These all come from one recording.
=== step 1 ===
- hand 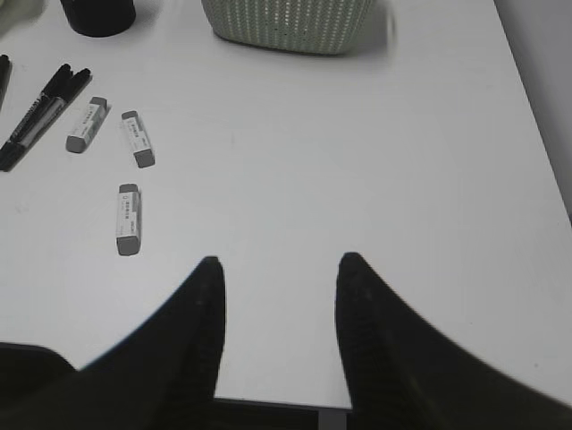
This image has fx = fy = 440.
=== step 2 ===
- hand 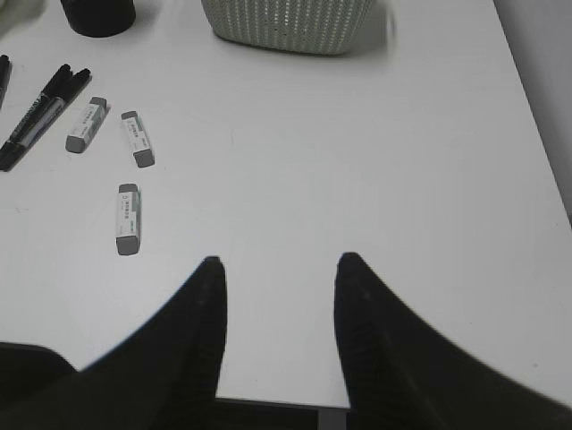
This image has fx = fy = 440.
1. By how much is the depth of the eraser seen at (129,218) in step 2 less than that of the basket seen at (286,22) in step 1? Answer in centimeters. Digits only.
9.9
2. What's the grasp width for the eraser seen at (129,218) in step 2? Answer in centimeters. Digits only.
1.8
